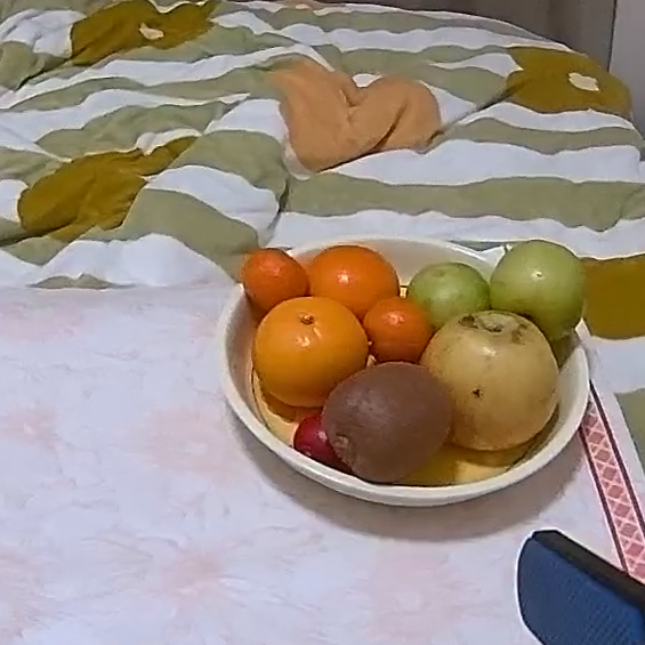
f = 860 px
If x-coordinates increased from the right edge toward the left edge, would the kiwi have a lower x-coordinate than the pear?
No
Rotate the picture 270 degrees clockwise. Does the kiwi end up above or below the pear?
Below
